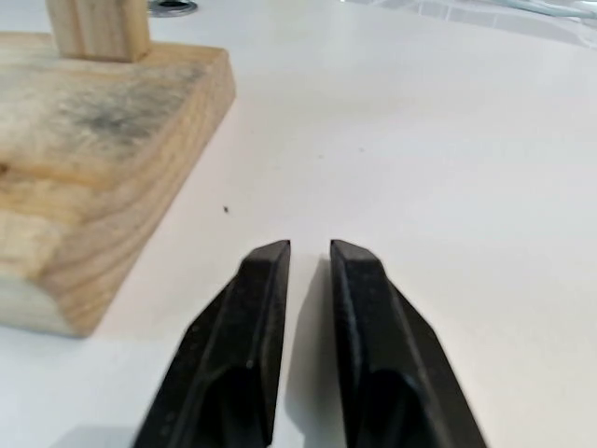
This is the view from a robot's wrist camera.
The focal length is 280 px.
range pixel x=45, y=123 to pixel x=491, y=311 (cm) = 17.1
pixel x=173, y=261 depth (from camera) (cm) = 9.8
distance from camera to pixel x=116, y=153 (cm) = 9.5
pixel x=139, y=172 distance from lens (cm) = 9.6
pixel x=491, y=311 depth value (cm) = 9.1
